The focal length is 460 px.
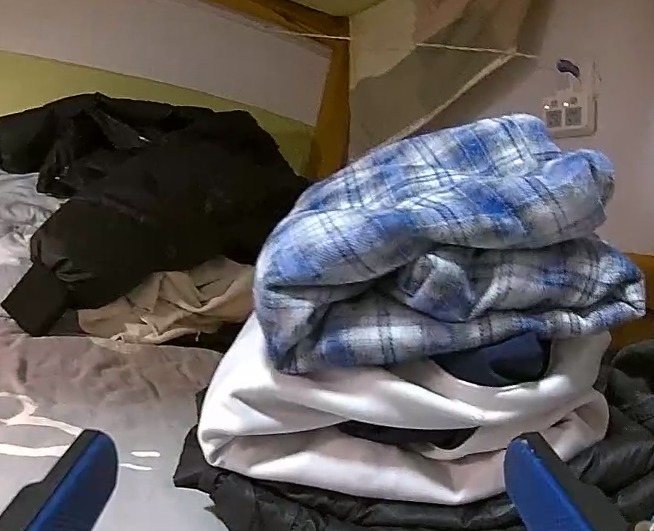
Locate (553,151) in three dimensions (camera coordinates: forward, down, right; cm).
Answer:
(22.9, -6.5, 12.6)

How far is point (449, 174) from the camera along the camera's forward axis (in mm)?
248

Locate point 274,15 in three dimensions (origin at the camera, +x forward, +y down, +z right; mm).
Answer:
(1161, -711, -141)

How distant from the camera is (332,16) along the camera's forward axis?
1.22 meters

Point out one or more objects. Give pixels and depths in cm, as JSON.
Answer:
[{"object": "blue plaid shirt", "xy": [443, 230], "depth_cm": 17.6}, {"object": "white garment", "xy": [391, 425], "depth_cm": 19.7}, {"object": "black padded jacket", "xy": [376, 522], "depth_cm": 20.0}]

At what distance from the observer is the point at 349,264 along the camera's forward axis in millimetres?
184

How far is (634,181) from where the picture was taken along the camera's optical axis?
23.07 inches

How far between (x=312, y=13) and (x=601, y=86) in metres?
0.86

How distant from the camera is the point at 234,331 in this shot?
2.414 feet

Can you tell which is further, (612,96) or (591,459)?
(612,96)

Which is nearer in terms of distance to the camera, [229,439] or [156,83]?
[229,439]

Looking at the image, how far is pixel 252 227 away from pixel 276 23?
73.3 cm

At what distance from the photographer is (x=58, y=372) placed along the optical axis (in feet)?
1.33

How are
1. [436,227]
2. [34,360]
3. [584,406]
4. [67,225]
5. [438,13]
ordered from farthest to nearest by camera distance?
[438,13], [67,225], [34,360], [584,406], [436,227]

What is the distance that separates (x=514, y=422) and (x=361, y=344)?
80mm

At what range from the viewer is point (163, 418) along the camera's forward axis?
1.165 feet

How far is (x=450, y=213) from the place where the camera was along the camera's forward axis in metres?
0.18

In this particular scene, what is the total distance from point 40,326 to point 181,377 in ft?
0.74
